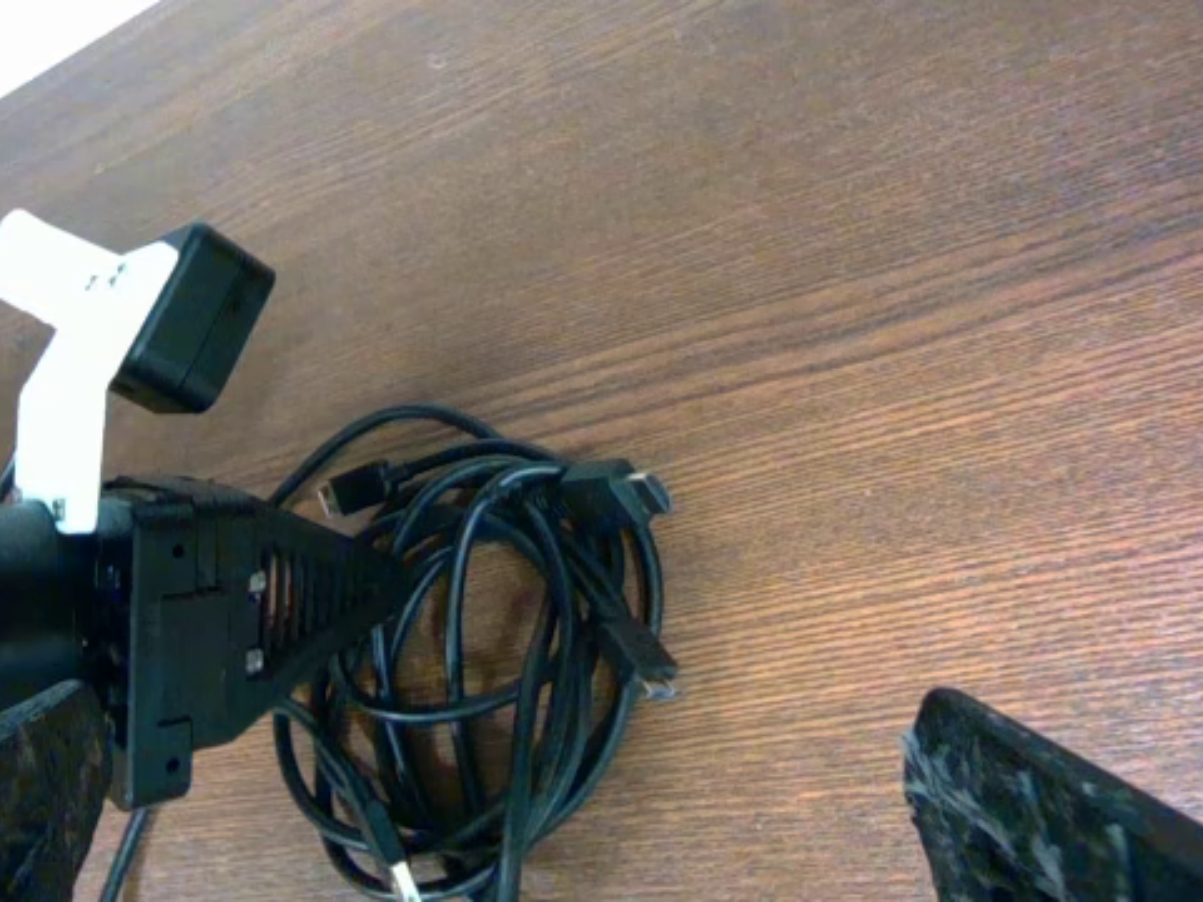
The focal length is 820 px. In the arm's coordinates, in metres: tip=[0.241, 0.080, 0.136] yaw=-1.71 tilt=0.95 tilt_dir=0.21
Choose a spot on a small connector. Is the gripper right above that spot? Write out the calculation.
Small connector: pixel (617, 497)
Where the gripper would land: (744, 794)
Offset right in the image ≈ -0.022 m
Offset up in the image ≈ 0.080 m
Image right, in the arm's axes = (cos(yaw), sin(yaw)) = (cos(-1.71), sin(-1.71)) = (-0.139, -0.990)
Image up, in the arm's axes = (-sin(yaw), cos(yaw)) = (0.990, -0.139)
Move = offset right * image right + offset up * image up = -0.022 * (-0.139, -0.990) + 0.080 * (0.990, -0.139) = (0.082, 0.011) m
Goal = tip + move = (0.241, 0.080) + (0.082, 0.011) = (0.323, 0.091) m
Length of the move = sqrt(0.082^2 + 0.011^2) = 0.083 m
Lined up (within 0.02 m)? 0.083 >= 0.02, so no
